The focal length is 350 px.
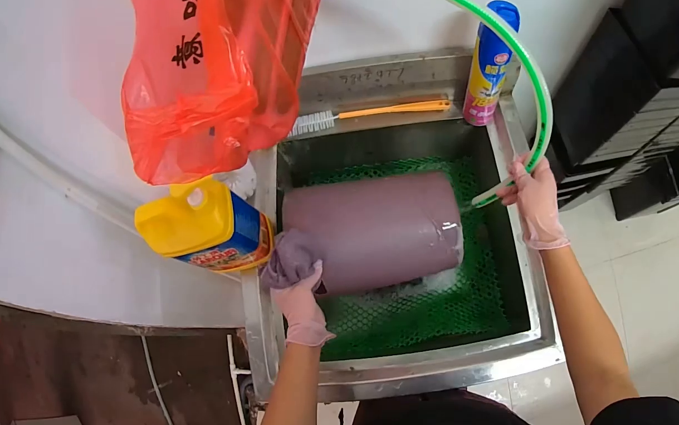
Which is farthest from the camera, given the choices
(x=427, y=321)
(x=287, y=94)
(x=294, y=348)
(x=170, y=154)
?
(x=427, y=321)

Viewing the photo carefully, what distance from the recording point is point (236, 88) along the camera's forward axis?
25.5 cm

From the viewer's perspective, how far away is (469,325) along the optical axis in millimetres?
659

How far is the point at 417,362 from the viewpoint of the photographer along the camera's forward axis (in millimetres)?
551

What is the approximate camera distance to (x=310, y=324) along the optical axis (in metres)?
0.476

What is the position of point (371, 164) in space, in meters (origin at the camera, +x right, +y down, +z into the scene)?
(0.081, -0.121, 0.869)

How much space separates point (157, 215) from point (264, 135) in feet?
0.628

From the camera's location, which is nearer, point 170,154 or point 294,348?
point 170,154

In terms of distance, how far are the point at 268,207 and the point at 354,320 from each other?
32.4cm

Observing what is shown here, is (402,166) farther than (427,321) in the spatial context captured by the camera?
Yes

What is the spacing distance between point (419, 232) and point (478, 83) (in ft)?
0.934

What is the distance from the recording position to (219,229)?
0.449m

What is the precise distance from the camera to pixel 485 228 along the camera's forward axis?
76.5 cm

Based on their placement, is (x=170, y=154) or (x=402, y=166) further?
(x=402, y=166)

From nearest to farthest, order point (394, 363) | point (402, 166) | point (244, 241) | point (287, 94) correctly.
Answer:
point (287, 94)
point (244, 241)
point (394, 363)
point (402, 166)

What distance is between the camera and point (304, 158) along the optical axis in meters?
0.780

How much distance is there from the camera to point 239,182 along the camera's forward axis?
2.100 feet

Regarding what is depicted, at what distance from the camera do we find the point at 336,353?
0.742 m

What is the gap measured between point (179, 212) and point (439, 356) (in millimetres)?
472

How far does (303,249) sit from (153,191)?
27.6 cm

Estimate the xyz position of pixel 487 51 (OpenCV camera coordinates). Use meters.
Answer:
(0.227, -0.257, 0.468)

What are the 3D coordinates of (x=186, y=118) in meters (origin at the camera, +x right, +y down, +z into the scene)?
(-0.112, -0.063, 0.223)

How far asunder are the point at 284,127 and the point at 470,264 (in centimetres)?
56.4
